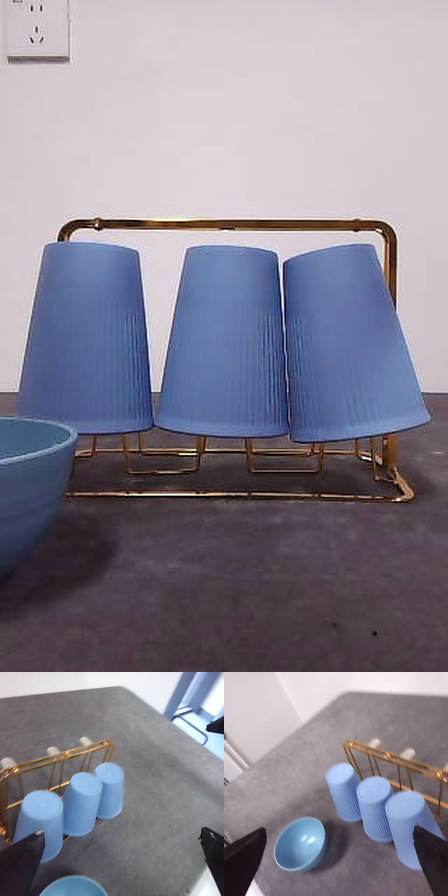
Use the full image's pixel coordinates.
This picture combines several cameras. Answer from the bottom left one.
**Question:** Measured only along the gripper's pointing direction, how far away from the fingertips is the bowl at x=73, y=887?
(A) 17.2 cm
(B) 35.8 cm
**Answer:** A

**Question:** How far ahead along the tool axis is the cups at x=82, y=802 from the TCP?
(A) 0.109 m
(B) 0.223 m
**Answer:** B

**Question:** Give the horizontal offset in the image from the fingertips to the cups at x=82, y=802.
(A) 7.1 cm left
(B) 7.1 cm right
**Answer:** A

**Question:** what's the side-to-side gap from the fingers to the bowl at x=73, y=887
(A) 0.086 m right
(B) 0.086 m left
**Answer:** B

